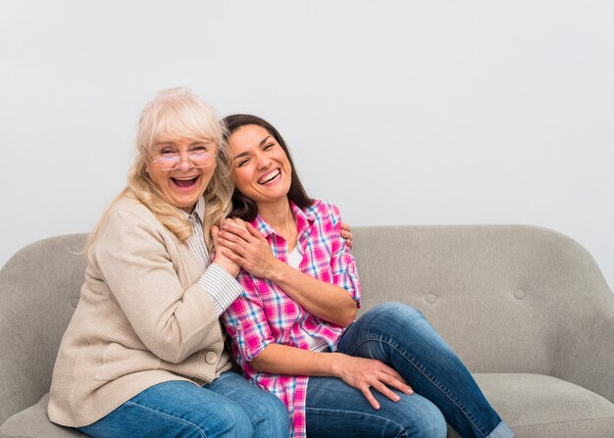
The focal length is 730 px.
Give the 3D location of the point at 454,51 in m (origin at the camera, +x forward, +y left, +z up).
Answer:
(2.56, -0.52, 0.59)

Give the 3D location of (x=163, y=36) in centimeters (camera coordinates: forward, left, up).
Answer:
(246, 49, 62)

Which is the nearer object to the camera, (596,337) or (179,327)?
(179,327)

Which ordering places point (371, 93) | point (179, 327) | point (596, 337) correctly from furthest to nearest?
point (371, 93) > point (596, 337) > point (179, 327)

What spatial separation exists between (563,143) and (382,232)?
824 mm

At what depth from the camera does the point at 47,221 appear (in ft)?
8.21

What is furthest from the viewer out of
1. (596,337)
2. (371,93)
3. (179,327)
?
(371,93)

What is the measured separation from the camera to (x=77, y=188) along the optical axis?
98.0 inches

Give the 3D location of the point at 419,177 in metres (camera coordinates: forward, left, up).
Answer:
(2.60, -0.40, 0.15)

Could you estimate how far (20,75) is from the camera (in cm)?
243

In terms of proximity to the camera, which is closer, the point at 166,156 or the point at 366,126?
the point at 166,156

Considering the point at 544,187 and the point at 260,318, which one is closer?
the point at 260,318

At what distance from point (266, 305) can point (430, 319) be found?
64cm

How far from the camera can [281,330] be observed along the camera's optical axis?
1902 mm

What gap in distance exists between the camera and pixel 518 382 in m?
2.07

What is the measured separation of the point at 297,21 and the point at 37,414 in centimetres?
150

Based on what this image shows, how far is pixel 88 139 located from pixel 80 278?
20.6 inches

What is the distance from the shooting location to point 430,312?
229 cm

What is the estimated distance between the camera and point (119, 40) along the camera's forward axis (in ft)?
8.02

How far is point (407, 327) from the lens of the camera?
1766 millimetres

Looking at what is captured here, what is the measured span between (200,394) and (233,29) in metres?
1.35

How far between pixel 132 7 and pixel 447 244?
1313 millimetres

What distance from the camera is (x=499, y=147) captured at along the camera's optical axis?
2.62 m
